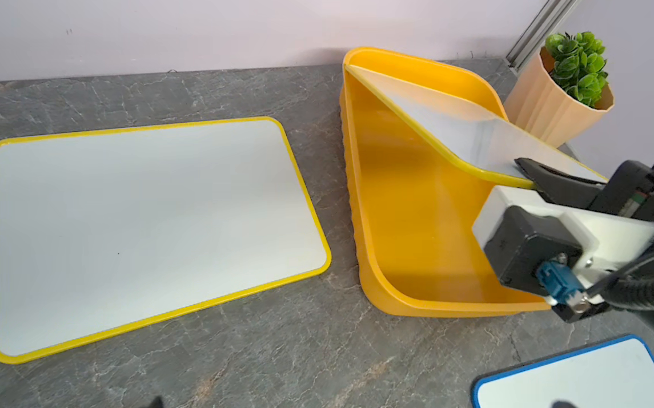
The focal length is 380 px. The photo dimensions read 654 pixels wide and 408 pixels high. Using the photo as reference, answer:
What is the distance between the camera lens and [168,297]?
365 millimetres

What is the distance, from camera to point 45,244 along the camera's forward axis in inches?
14.17

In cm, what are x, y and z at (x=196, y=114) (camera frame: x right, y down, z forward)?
(-16.0, -10.3, 48.5)

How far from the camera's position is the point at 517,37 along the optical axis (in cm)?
78.0

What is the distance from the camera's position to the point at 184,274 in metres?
0.38

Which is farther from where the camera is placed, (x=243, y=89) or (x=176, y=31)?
(x=243, y=89)

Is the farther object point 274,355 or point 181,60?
point 181,60

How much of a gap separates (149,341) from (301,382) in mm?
140

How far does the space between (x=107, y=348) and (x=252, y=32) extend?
1.297 ft

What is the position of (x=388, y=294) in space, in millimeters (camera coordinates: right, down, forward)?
(58, 79, 355)

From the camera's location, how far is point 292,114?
529 mm

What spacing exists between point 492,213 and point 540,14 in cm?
74.8

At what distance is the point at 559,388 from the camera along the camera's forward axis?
1.407 ft

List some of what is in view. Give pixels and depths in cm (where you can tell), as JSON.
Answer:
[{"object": "storage box", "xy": [386, 204], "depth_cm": 49.1}, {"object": "whiteboard", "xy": [444, 124]}]

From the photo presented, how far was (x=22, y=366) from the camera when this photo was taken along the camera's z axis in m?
0.31

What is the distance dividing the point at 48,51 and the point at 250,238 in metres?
0.30

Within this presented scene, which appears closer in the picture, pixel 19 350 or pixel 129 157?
pixel 19 350

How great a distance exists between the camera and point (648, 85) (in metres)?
0.62
